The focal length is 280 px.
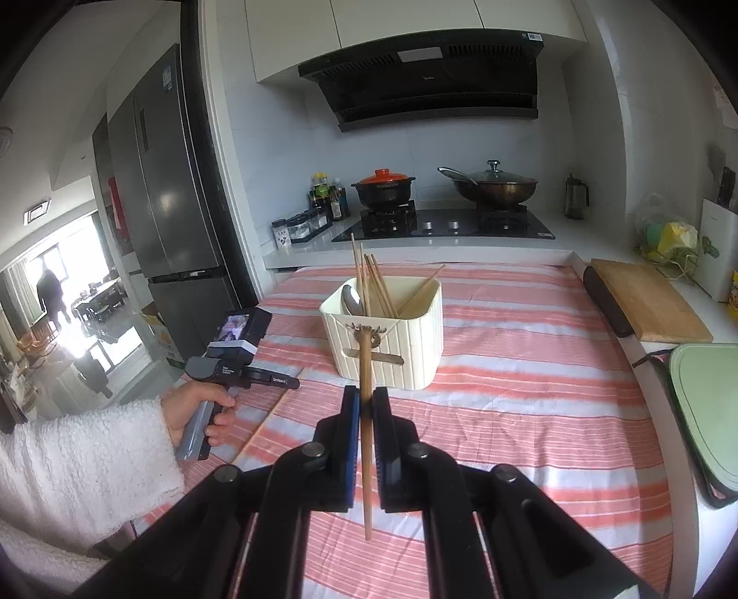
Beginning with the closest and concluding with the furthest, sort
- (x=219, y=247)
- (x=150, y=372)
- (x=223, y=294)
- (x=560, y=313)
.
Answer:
(x=560, y=313) < (x=219, y=247) < (x=223, y=294) < (x=150, y=372)

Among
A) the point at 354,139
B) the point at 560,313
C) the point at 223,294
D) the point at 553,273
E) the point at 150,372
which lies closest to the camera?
the point at 560,313

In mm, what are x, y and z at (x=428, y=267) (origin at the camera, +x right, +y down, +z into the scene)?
(181, -144, 771)

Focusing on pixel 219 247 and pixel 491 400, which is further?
pixel 219 247

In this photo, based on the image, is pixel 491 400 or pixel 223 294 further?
pixel 223 294

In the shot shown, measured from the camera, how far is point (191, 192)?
871 mm

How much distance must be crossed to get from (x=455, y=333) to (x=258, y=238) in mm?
787

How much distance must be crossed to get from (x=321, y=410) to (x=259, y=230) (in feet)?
2.618

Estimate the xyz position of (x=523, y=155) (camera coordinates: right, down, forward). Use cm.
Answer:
(70.3, -72.0, 95.2)

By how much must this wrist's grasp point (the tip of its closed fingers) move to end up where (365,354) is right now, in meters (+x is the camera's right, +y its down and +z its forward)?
(0.000, -0.017, 0.024)

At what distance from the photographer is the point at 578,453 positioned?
24.4cm

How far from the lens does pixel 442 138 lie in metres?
1.050

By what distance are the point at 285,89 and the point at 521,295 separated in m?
1.295

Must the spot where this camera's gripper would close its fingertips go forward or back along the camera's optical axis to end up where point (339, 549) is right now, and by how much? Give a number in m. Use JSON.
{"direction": "forward", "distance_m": 0.092}

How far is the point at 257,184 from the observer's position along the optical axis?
36.24 inches

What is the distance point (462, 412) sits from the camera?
35.4cm

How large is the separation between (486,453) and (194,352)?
5.583ft

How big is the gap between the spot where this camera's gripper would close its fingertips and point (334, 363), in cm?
37.2

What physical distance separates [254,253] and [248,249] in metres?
0.030

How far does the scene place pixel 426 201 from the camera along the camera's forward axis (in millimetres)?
1234

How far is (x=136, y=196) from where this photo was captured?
101.0 centimetres

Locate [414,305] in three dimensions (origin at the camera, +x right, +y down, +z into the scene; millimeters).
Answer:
(81, -20, 446)

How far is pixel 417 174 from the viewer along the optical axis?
1.181 meters

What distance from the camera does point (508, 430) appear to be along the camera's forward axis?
1.013ft

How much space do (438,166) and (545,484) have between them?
126.8cm

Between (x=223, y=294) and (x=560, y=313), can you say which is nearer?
(x=560, y=313)

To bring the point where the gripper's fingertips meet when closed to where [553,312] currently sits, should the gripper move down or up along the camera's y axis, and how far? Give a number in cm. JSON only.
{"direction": "up", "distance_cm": 4.8}
